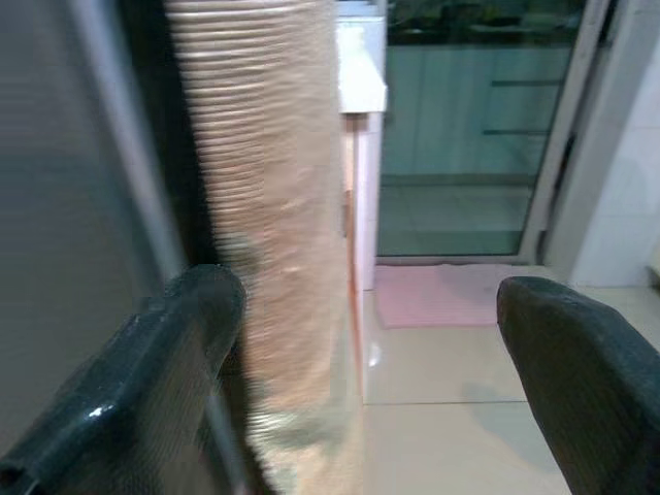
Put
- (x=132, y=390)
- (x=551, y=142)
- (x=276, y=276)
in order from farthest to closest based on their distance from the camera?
(x=551, y=142)
(x=276, y=276)
(x=132, y=390)

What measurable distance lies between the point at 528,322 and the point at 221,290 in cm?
6.4

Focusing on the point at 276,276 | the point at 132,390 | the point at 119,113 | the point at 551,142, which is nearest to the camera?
the point at 132,390

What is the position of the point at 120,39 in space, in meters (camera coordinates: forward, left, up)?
(0.073, 0.038, 0.037)

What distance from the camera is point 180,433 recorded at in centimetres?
7.0

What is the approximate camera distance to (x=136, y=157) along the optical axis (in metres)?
0.085

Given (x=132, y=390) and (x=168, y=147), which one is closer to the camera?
(x=132, y=390)

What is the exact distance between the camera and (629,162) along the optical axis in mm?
1078

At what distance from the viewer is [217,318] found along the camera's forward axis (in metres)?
0.084

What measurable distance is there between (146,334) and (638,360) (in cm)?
7.5

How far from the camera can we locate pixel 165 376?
63mm

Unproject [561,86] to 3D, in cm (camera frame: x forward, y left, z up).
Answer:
(110.4, -61.0, 44.0)

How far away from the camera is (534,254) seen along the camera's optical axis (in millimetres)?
1379

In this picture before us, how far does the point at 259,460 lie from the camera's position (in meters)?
0.145

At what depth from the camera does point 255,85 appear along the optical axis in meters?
0.088

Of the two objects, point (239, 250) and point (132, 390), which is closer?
point (132, 390)

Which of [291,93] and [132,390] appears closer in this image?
[132,390]

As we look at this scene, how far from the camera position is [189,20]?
0.079 meters

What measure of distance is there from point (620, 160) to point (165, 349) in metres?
1.296

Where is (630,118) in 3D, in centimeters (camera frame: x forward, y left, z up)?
(102.2, -73.6, 32.8)

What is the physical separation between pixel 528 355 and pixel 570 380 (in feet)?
0.049

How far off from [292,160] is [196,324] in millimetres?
46
